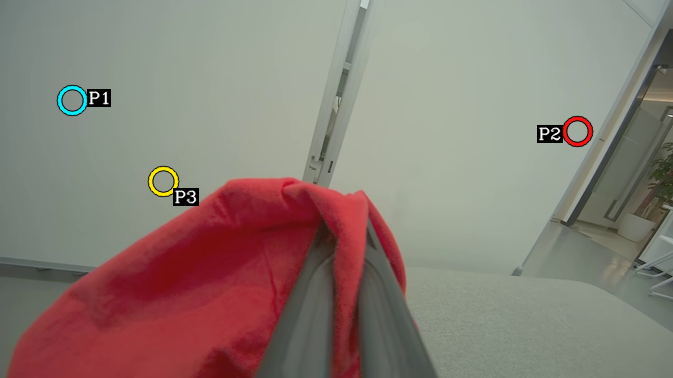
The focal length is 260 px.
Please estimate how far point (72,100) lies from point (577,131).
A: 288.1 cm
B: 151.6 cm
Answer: B
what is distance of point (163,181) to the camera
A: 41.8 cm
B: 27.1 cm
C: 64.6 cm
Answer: C
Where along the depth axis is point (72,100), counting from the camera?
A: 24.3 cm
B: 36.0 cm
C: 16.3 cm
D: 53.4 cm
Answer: D
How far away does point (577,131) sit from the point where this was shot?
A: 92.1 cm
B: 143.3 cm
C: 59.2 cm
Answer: A
